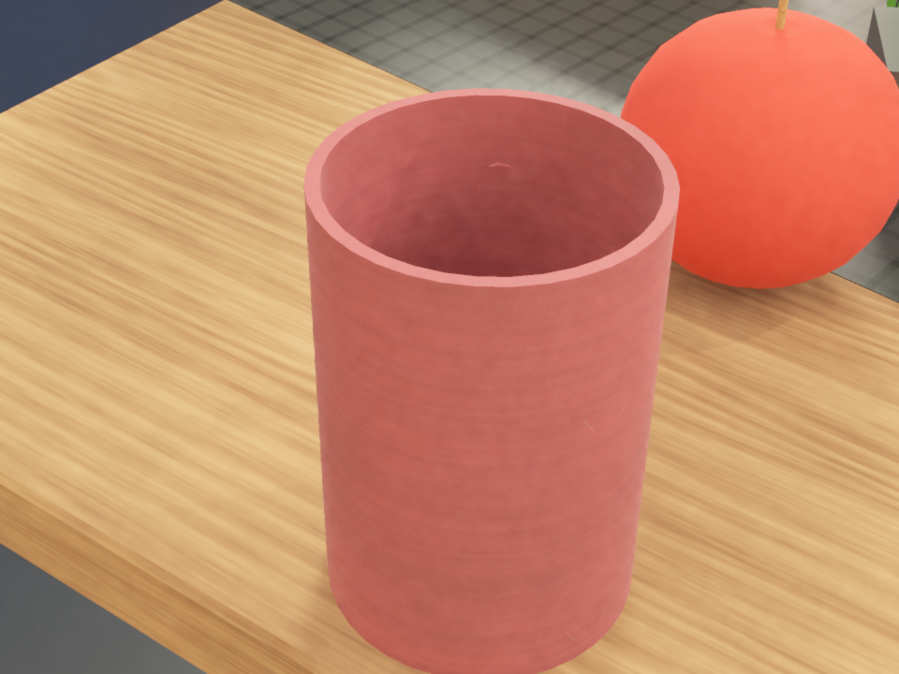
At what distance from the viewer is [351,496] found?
30.3 cm

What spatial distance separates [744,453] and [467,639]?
10.6 centimetres

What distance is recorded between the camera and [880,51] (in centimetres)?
46.9

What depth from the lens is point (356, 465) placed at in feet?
0.970

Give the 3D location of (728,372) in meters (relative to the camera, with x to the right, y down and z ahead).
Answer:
(0.078, 0.010, 0.406)

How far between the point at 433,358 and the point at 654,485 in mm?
122

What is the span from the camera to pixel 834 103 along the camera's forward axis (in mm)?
387

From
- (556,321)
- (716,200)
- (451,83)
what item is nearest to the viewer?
(556,321)

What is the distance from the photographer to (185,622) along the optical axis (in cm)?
34.8

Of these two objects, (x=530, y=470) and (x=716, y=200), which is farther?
(x=716, y=200)

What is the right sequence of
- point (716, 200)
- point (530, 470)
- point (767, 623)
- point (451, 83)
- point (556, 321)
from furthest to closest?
point (451, 83)
point (716, 200)
point (767, 623)
point (530, 470)
point (556, 321)

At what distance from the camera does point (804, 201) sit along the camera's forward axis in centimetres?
38.9

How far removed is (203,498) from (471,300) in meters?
0.135

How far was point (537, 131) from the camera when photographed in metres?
0.312

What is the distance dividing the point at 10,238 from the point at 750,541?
249 mm

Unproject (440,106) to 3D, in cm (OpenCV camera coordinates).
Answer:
(-0.2, -4.9, 30.9)

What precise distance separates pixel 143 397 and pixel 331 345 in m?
0.127

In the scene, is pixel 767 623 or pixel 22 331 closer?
pixel 767 623

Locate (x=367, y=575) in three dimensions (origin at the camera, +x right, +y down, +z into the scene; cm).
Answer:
(-1.8, 5.2, 31.3)

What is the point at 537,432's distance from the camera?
0.905 feet

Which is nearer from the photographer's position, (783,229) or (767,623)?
(767,623)

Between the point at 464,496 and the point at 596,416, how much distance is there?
0.031 meters

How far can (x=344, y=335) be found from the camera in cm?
27.7
